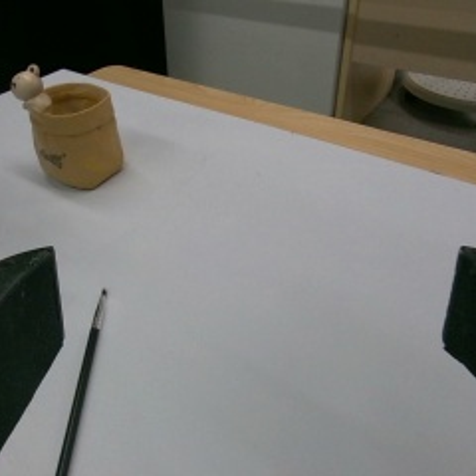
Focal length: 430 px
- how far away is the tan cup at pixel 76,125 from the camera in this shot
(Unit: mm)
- 369 millimetres
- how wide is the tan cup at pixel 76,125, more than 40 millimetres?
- Yes
